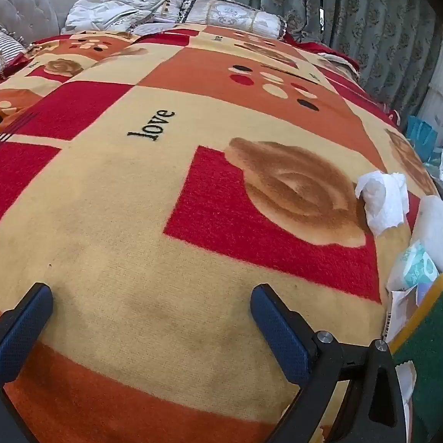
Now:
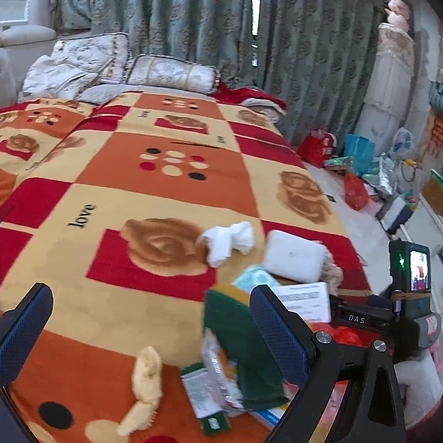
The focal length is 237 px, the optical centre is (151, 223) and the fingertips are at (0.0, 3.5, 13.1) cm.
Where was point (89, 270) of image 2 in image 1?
[172, 218]
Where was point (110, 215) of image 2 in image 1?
[201, 127]
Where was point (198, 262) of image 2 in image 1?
[354, 225]
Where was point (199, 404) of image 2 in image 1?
out of view
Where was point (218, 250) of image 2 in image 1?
[391, 208]
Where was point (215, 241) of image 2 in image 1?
[387, 193]
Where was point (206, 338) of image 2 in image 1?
[402, 378]
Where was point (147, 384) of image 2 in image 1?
out of view
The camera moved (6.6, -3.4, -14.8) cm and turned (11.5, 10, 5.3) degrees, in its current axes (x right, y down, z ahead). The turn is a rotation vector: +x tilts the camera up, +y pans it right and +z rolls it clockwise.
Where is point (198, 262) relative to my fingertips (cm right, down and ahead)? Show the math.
In image 1: (354, 225)
Lens distortion: too large to triangulate
Estimated depth: about 30.2 cm
Right of the camera: about 6.1 cm
Down from the camera: about 5.1 cm
From the fingertips = (right, down, depth) - fingertips = (6.1, 5.1, 30.2) - (0.0, 3.5, 13.1) = (6.1, 1.6, 17.1) cm
Is that point where the fingertips would close? no
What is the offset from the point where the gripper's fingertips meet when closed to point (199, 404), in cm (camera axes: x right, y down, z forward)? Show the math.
In image 1: out of view, so can't triangulate
Estimated depth: about 16.0 cm
Right of the camera: about 4.2 cm
Down from the camera: about 16.0 cm
From the fingertips = (right, down, depth) - fingertips = (4.2, 16.0, 16.0) - (0.0, 3.5, 13.1) = (4.2, 12.5, 2.9) cm
Is that point where the fingertips would close? no
